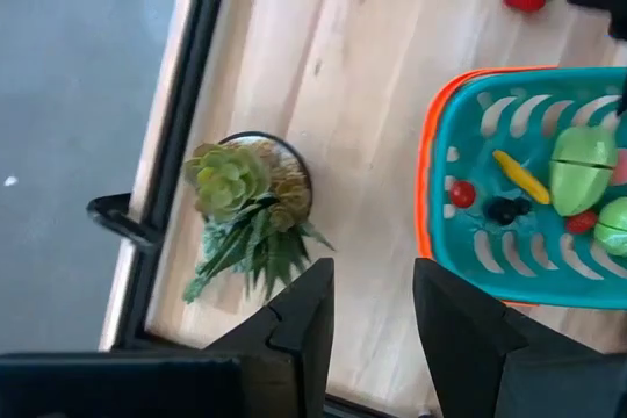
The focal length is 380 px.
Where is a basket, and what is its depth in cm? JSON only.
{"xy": [484, 125], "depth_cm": 34.8}
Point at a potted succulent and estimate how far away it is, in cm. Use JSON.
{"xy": [246, 174], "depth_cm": 29.9}
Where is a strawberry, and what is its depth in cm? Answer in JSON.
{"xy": [579, 222], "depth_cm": 33.7}
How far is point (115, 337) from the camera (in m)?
0.387
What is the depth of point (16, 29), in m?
1.254
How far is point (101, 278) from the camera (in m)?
1.338
